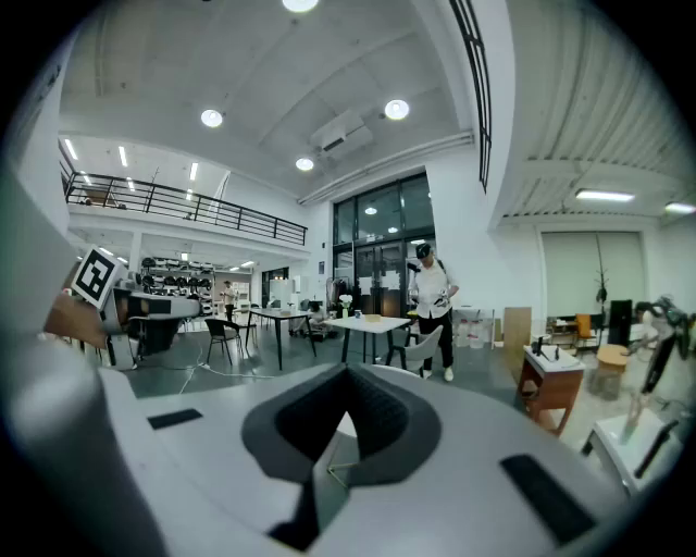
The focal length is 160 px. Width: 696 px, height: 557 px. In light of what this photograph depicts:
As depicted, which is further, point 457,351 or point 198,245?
point 198,245

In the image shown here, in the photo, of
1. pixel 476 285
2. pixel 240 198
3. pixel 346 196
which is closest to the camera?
pixel 476 285

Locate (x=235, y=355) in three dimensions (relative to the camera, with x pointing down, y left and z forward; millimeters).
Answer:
(1236, 1912, 2283)

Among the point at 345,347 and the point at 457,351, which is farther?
the point at 457,351

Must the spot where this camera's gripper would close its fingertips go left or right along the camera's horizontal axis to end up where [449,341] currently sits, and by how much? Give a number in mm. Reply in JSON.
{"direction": "right", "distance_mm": 1190}

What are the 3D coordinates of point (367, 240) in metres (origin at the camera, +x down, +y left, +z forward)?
(-1.237, -0.525, 4.944)

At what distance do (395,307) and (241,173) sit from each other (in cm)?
629.9

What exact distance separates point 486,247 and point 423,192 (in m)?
2.316

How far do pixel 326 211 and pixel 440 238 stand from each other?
3.970 m

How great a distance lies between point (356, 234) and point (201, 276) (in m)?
4.720

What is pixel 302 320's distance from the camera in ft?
12.094

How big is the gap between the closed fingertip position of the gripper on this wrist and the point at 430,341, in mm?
1387

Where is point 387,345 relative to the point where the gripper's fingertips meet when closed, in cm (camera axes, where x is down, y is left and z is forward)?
(121.7, -75.3, 297.7)

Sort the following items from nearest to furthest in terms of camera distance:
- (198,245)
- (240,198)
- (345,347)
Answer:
(345,347)
(198,245)
(240,198)

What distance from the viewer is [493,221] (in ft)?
8.008

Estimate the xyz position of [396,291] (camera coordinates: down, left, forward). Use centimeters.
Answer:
(27.0, -127.6, 441.2)

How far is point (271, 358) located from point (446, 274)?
2794 mm

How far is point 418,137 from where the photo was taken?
3.421 m

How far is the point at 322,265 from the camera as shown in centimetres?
559.6

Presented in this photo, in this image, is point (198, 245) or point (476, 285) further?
point (198, 245)

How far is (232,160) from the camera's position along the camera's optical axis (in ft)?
12.181

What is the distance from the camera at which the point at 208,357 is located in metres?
1.867

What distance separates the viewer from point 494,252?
280.1 centimetres

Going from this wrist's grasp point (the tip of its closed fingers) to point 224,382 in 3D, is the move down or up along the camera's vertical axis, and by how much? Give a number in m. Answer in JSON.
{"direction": "down", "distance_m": 1.153}

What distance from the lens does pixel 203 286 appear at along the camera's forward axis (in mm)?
3472

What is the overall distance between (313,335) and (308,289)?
9.071 feet

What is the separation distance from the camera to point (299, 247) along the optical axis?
5.625 m
